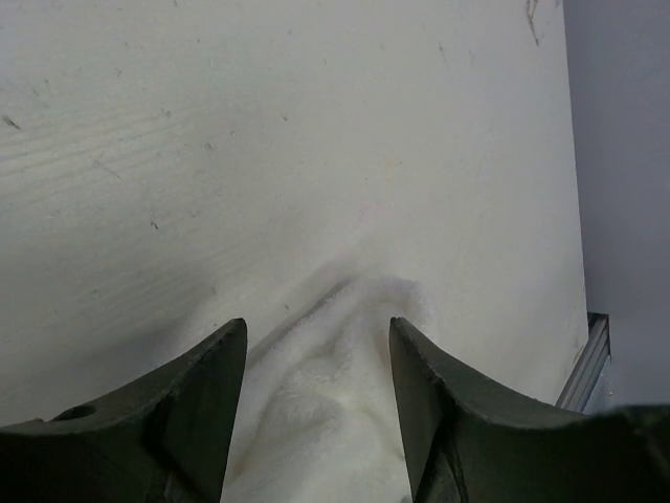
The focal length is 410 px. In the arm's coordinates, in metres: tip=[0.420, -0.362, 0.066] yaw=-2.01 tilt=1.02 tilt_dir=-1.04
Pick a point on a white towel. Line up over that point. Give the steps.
White towel: at (300, 395)
Going straight down, the gripper lands at: (243, 302)
Error right in the picture ≈ 0.032 m
Error up in the picture ≈ -0.052 m
Picture right, in the arm's axes = (cos(yaw), sin(yaw)) = (cos(-2.01), sin(-2.01)) = (-0.425, -0.905)
Picture up, in the arm's axes = (-sin(yaw), cos(yaw)) = (0.905, -0.425)
Move = error right · picture right + error up · picture up = 0.032 · (-0.425, -0.905) + (-0.052) · (0.905, -0.425) = (-0.061, -0.007) m
Target = tip + move = (0.420, -0.362) + (-0.061, -0.007) = (0.359, -0.369) m
Distance to move = √((-0.061)² + (-0.007)²) = 0.061 m
Already lined up (within 0.02 m)? 0.061 ≥ 0.02, so no
